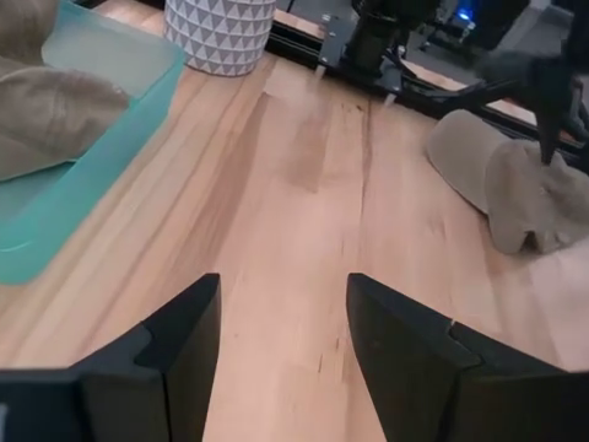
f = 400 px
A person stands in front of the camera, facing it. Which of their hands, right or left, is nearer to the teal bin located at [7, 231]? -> right
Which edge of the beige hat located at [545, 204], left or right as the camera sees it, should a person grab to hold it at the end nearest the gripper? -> left
